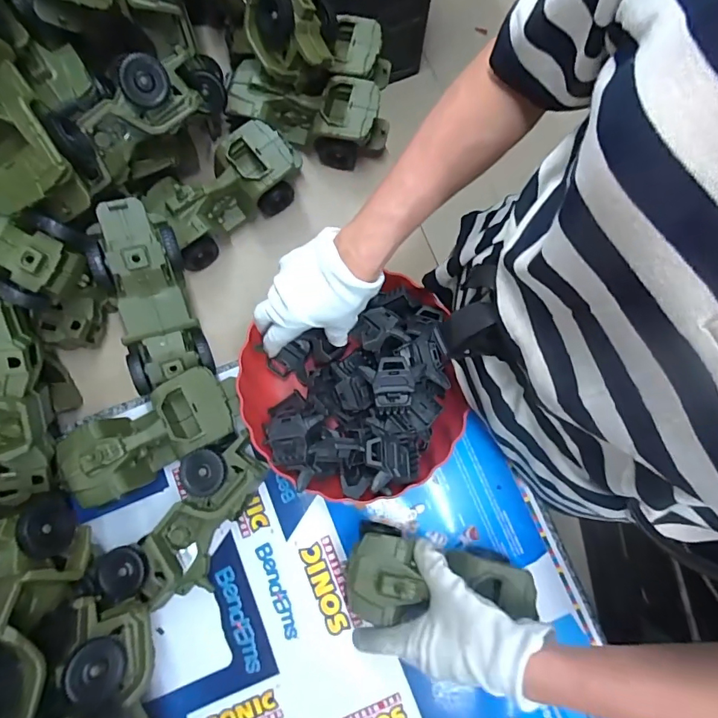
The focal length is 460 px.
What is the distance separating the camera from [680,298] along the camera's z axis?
0.183m

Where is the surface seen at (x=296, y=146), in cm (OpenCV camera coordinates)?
(-7.7, -26.3, 56.3)

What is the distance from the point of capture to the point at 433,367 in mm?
481

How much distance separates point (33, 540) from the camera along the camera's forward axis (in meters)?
0.365

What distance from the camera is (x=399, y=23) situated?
1171 millimetres

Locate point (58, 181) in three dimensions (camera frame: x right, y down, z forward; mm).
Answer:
(-243, -143, 369)

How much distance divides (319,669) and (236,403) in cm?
28.9

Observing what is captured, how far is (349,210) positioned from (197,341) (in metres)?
0.257

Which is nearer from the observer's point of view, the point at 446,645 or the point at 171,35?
the point at 446,645

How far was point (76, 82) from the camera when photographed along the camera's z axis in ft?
1.508

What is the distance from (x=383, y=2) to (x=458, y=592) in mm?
1286

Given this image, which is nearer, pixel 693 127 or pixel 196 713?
pixel 693 127

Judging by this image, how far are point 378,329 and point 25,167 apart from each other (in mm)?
329

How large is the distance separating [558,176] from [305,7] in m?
0.336

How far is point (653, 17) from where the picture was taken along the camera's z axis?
7.48 inches

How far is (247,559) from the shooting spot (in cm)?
49.6

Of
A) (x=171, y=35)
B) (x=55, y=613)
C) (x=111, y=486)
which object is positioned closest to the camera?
(x=55, y=613)

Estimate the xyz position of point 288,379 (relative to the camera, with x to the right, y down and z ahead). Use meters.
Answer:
(-0.082, 0.024, 0.529)

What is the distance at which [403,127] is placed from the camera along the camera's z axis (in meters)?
1.440

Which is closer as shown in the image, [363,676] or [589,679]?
[589,679]

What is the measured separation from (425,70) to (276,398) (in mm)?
1238

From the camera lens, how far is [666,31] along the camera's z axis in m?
0.178

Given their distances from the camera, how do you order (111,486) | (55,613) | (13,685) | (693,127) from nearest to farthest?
(693,127)
(13,685)
(55,613)
(111,486)
